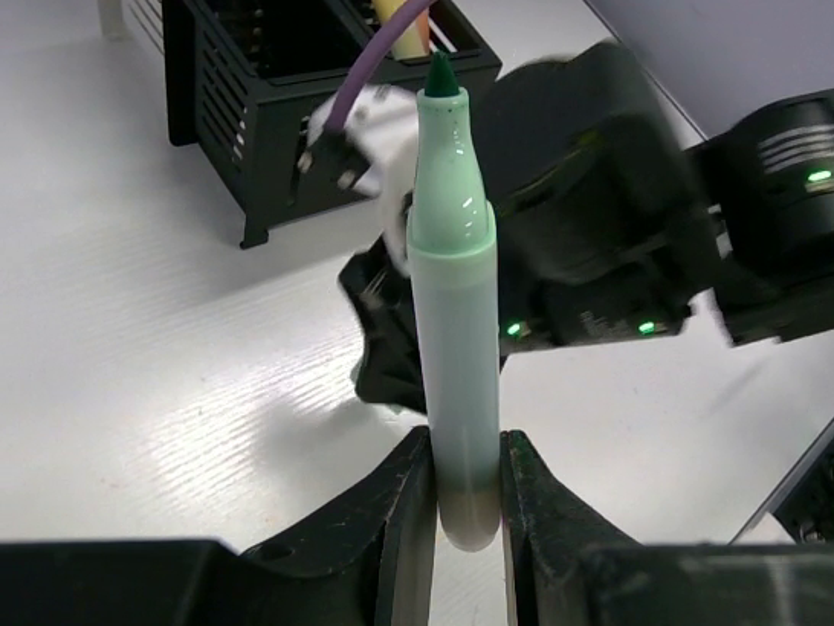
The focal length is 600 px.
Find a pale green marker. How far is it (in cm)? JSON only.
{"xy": [454, 290], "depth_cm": 9.3}
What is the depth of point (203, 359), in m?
0.373
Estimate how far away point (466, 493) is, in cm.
12.2
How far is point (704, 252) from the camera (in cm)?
20.9
